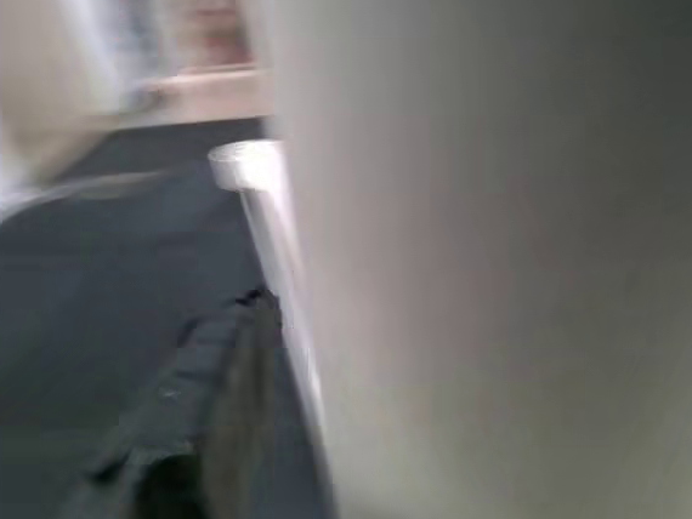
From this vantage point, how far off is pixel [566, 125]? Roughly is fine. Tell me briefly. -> I'd estimate 6 cm.
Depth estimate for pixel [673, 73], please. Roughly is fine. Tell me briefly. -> 5 cm or so.
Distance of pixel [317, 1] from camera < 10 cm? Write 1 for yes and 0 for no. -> 1
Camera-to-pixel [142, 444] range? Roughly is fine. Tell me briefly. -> Roughly 6 cm from the viewpoint.
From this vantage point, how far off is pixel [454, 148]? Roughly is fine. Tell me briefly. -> It's about 6 cm away.
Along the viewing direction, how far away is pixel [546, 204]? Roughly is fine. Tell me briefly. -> That's 6 cm.
